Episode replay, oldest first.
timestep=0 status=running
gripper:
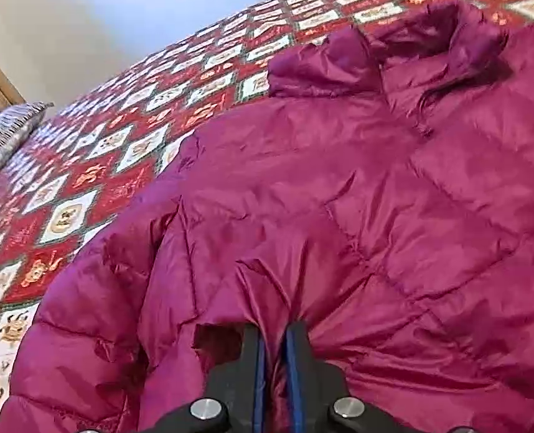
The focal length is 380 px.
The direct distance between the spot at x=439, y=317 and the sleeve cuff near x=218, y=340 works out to 0.083 m.
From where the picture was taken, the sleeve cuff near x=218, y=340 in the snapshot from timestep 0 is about 0.143 m away.
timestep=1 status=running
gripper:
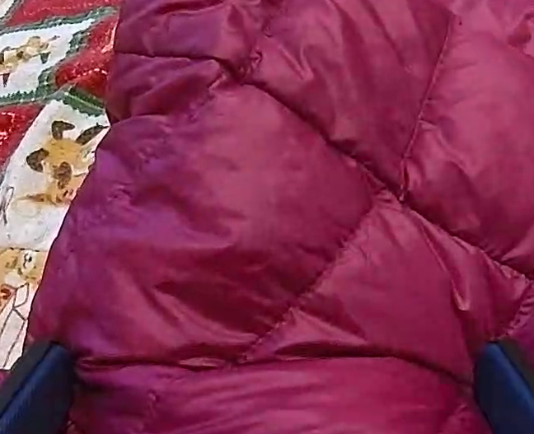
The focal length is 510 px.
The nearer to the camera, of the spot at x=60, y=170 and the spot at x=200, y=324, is the spot at x=200, y=324.
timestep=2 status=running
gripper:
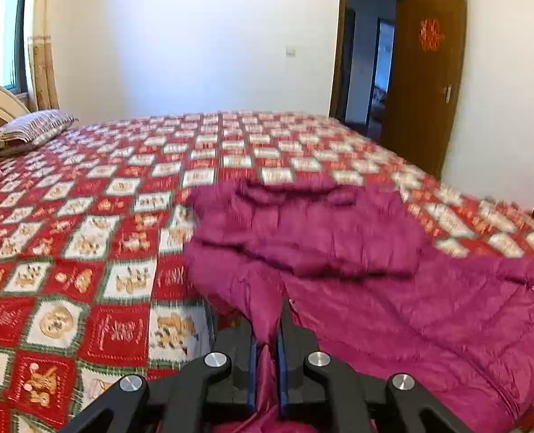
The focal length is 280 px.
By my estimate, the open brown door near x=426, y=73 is 2.086 m from the camera.
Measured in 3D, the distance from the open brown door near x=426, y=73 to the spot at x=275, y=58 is 1.456 m.
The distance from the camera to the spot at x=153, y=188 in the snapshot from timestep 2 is 0.613 m.
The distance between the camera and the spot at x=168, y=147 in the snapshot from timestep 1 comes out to 0.107 m.
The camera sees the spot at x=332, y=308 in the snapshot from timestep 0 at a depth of 0.141 m.
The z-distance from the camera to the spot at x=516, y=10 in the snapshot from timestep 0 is 0.374 m.
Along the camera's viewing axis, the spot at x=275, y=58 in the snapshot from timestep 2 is 2.170 m out.
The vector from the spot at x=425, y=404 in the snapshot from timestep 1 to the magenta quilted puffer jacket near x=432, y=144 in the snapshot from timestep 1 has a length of 0.060 m.
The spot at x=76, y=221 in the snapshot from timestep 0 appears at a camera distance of 0.426 m.
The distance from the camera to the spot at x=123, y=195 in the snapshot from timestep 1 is 0.109 m.
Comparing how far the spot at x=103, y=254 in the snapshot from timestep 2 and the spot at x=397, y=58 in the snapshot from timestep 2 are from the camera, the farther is the spot at x=397, y=58 in the snapshot from timestep 2.
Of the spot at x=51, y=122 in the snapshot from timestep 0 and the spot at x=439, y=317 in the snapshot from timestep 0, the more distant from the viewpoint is the spot at x=51, y=122 in the snapshot from timestep 0.
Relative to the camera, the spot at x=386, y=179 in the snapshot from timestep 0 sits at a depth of 0.198 m.
